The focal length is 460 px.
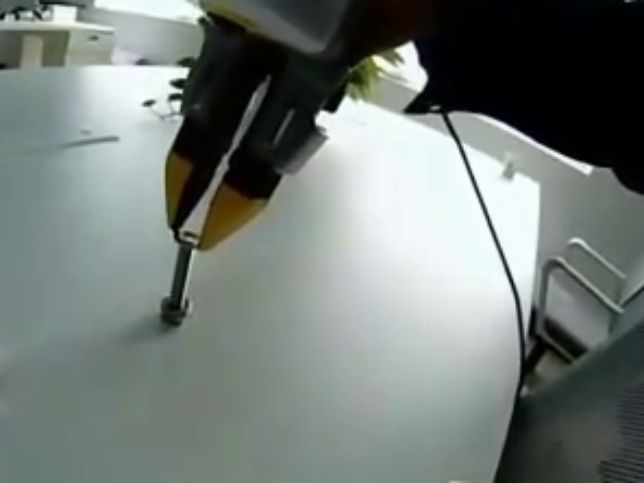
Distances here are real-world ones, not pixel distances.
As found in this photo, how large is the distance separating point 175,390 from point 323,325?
14.7 cm

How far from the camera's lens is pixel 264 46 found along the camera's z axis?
0.231m

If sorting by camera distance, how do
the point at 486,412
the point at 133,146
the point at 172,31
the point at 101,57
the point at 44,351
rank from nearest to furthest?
the point at 44,351 → the point at 486,412 → the point at 133,146 → the point at 101,57 → the point at 172,31

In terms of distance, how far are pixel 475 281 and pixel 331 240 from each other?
0.210m

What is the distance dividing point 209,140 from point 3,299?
0.562 ft

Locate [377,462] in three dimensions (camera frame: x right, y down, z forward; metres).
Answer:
(0.038, 0.127, 0.249)

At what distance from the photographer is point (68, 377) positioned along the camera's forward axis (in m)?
0.214

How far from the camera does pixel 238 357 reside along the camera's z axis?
0.286m

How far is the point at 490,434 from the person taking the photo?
1.031ft

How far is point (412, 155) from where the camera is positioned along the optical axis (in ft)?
4.171

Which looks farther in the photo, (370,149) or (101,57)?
(101,57)

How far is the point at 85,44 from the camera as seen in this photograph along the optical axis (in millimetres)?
2844

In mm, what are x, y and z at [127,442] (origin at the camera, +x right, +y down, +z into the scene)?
(-92, 99, 194)

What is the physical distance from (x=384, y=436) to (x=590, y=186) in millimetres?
2752

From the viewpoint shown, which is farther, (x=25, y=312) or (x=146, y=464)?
(x=25, y=312)

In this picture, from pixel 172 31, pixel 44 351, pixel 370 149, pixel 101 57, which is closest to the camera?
pixel 44 351

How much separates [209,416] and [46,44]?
3.424 metres

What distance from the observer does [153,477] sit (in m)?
0.183

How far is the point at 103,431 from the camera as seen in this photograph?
7.63 inches

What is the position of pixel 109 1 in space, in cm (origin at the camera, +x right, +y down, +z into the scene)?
(-190.7, -246.1, 375.5)

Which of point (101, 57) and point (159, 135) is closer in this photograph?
point (159, 135)

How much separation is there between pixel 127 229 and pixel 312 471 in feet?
0.886

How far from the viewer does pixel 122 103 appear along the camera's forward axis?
2.706 feet
